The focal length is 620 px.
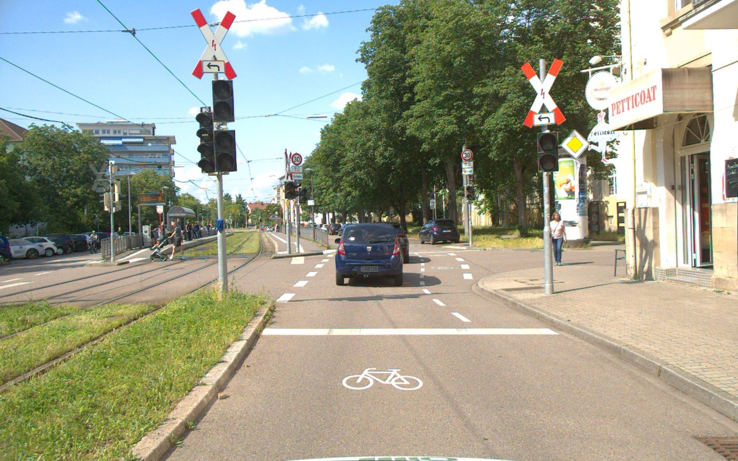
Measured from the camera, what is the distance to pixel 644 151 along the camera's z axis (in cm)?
1366

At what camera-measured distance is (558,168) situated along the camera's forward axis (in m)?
28.1

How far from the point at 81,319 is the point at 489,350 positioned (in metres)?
6.46

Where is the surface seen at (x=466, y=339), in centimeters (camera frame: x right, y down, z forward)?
(119, 141, 812)

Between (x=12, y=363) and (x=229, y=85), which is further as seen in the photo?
(x=229, y=85)

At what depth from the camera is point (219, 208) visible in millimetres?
11670

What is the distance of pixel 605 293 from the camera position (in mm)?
11451

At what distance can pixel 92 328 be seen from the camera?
355 inches

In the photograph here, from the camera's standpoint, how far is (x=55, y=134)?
2696 inches

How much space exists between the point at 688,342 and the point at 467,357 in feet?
8.51

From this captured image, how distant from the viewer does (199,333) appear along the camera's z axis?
25.6 feet

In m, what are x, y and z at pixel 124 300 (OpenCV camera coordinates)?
(-5.16, 1.45, 12.78)

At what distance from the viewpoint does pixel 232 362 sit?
6349 mm

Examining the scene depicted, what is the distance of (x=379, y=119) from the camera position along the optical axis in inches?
1684

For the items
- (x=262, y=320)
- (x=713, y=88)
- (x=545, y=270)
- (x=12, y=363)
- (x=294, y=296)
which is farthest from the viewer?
(x=545, y=270)

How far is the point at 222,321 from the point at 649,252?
376 inches

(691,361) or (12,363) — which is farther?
(12,363)

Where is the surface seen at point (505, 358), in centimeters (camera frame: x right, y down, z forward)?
(147, 142, 701)

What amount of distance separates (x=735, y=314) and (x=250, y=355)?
645cm

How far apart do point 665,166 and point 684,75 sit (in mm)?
2442

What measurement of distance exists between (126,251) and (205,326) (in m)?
30.6

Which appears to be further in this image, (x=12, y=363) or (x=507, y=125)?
(x=507, y=125)

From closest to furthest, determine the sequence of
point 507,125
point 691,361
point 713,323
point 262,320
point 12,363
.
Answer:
1. point 691,361
2. point 12,363
3. point 713,323
4. point 262,320
5. point 507,125
